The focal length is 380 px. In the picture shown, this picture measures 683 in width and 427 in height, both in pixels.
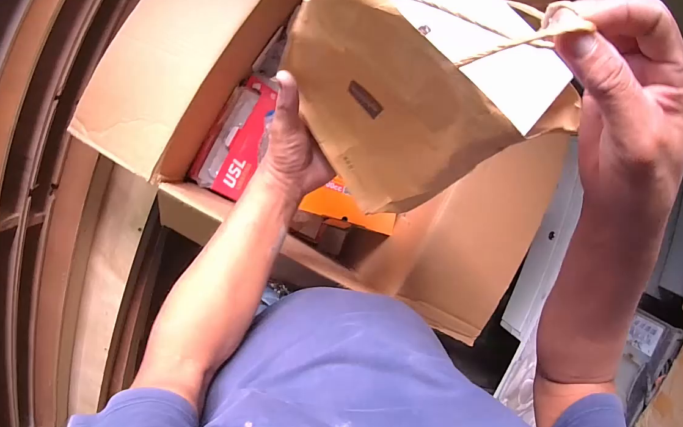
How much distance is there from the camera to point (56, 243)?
0.60m

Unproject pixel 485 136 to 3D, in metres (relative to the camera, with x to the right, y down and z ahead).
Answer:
(0.082, -0.045, 0.200)

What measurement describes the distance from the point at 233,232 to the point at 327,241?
0.44 metres

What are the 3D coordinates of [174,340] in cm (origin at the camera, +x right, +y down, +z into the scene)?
(-16.0, 12.0, 31.9)

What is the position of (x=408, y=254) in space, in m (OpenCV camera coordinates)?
(0.107, 0.064, 0.590)

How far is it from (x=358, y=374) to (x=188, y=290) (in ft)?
0.60

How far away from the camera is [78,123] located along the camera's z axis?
449 millimetres

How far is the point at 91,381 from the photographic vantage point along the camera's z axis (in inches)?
28.40

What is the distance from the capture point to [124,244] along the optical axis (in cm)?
72.7

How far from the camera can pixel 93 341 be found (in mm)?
722

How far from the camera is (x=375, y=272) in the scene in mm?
634

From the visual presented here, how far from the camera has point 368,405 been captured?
10.84 inches

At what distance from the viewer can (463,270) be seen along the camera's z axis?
0.57 m

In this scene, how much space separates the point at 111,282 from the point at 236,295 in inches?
21.95

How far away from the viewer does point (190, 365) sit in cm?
31.6
